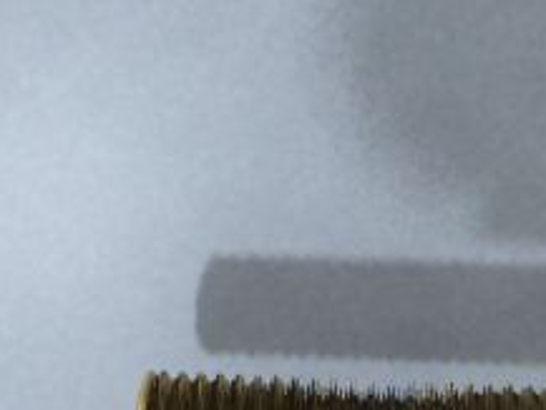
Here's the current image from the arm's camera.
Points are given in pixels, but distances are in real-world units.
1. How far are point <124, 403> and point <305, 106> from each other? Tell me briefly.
roughly 2.3 in
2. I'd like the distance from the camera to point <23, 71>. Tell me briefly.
I'd say 6.1 in.
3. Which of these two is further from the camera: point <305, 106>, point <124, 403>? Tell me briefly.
Point <124, 403>, it's more distant.
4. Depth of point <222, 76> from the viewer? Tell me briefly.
Maybe 6.0 in.
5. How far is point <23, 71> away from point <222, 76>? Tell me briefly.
Roughly 1.1 in.
